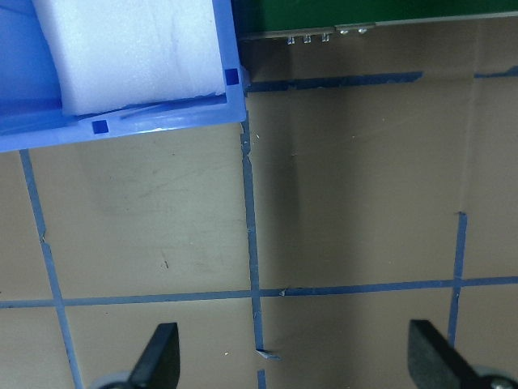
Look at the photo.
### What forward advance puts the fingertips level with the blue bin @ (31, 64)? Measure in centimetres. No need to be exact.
18

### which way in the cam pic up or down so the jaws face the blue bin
up

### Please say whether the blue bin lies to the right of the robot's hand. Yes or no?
no

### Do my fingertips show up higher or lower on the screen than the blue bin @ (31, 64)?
lower

